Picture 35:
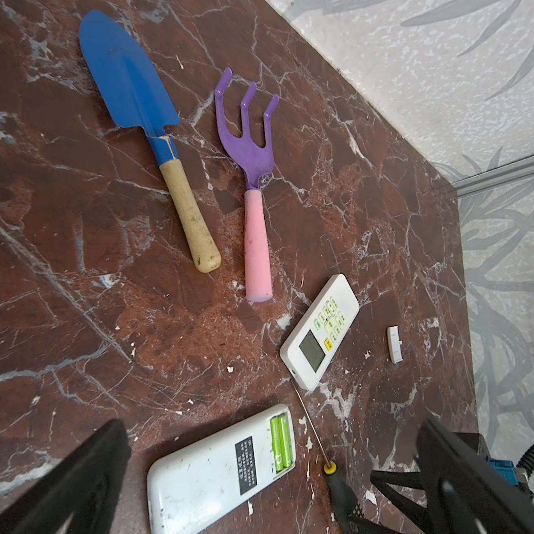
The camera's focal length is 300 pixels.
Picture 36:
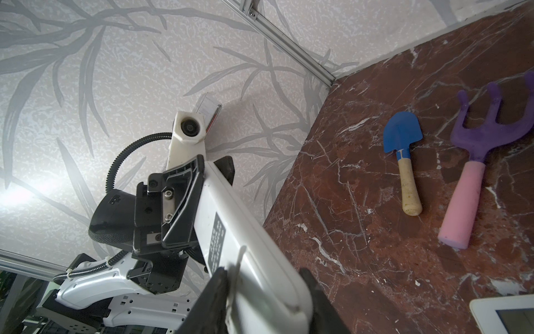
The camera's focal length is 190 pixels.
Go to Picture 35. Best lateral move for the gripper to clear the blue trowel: right.
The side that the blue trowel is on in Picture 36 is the right.
